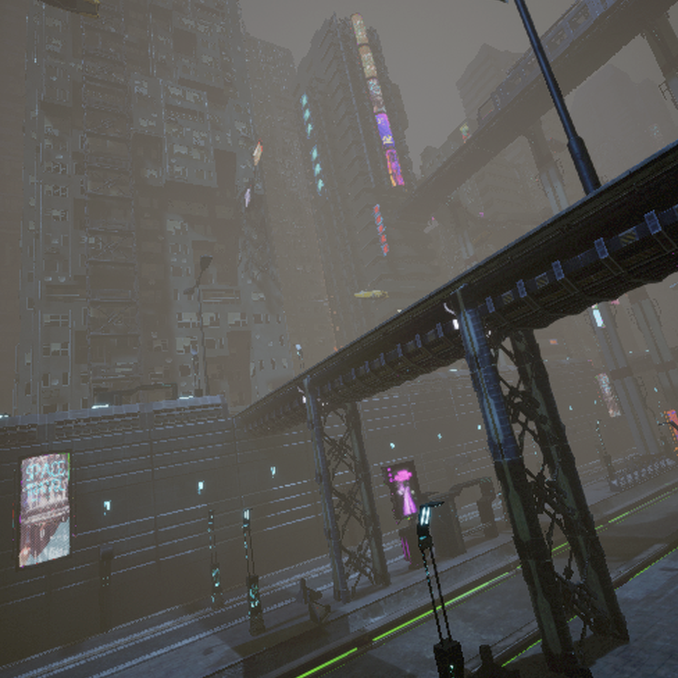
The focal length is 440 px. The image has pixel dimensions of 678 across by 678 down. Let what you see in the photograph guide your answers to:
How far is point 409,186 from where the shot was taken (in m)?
70.7

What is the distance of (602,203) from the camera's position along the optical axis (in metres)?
11.1

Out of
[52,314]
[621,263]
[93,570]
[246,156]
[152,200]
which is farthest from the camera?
[246,156]

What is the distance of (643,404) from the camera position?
43.7 metres

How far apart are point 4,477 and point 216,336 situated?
2607 centimetres

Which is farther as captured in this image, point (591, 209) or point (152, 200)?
point (152, 200)

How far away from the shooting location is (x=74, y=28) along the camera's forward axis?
60.9m

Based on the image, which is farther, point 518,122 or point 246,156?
point 246,156

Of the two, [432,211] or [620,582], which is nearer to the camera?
[620,582]

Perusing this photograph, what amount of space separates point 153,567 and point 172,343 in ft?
82.2

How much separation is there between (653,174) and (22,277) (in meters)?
56.6

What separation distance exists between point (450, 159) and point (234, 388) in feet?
136

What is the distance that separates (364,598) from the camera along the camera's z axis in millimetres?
24028

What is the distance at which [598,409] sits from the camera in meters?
61.2

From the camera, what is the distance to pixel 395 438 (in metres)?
44.2

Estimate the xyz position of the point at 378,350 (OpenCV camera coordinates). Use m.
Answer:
(1.88, 0.50, 20.17)

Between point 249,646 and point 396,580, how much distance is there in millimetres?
8643

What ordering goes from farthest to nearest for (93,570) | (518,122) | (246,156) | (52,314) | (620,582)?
(246,156), (518,122), (52,314), (93,570), (620,582)

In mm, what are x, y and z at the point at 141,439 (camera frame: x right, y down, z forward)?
(-14114, 7180, 34039)

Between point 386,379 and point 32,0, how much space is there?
73062 millimetres

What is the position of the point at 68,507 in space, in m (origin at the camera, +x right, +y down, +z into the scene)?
(-17.04, 10.67, 30.69)

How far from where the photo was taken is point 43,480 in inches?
1216

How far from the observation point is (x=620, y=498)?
1353 inches
